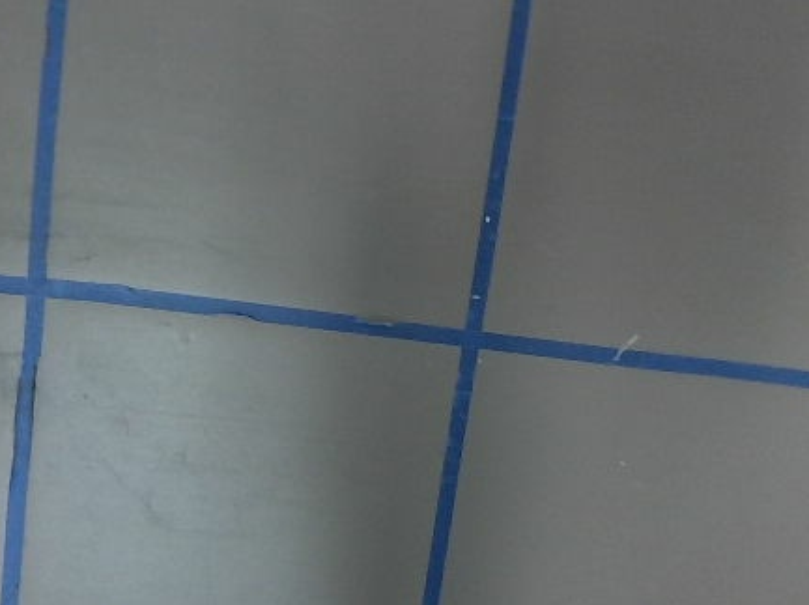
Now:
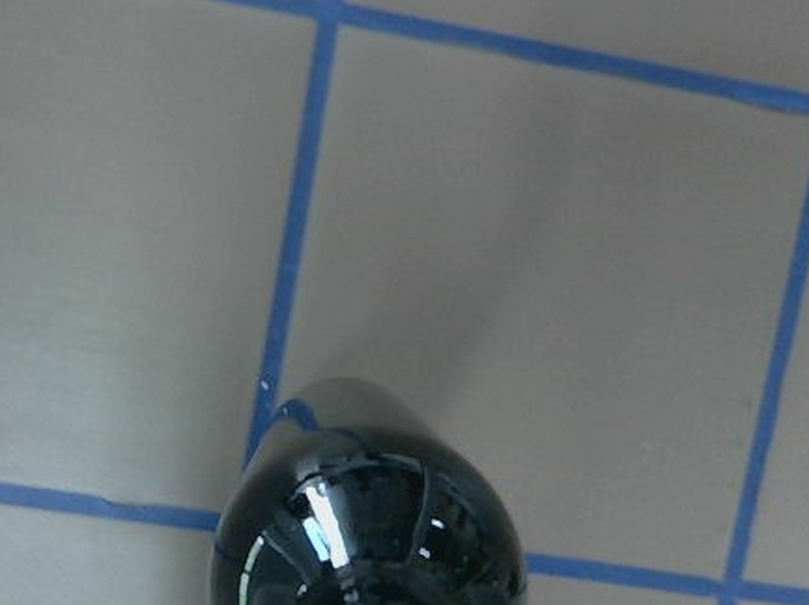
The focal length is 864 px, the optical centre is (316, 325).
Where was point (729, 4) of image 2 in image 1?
out of view
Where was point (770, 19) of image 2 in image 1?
out of view
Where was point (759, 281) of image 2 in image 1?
out of view
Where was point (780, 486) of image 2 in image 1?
out of view
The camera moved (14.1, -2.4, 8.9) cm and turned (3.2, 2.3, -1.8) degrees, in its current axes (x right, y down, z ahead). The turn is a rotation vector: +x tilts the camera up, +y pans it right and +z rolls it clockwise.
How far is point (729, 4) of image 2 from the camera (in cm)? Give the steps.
Same point in image 1: out of view, so can't triangulate
Estimated depth ≈ 40.3 cm
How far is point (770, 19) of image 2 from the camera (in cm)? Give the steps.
Same point in image 1: out of view, so can't triangulate
Estimated depth ≈ 40.6 cm
